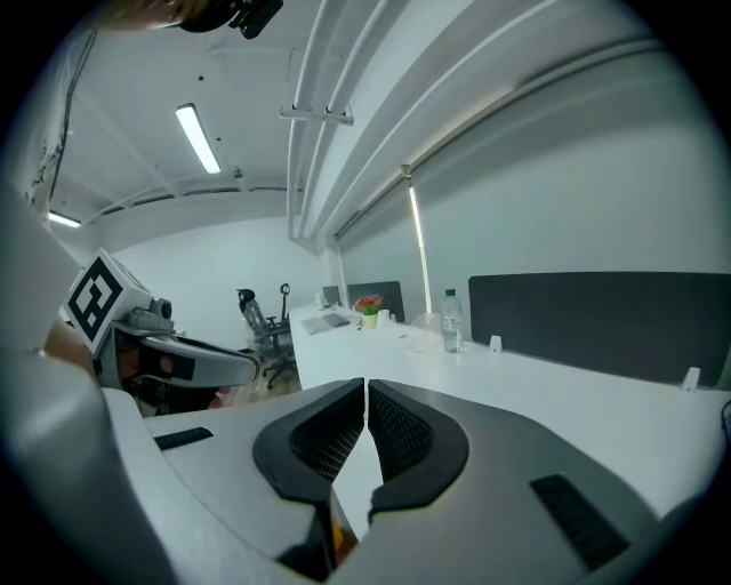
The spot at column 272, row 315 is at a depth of 296 centimetres.
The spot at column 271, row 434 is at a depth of 4 centimetres.
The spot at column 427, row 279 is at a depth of 112 centimetres.
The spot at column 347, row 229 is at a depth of 222 centimetres.
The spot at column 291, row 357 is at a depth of 219 centimetres.
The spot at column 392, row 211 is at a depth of 132 centimetres.
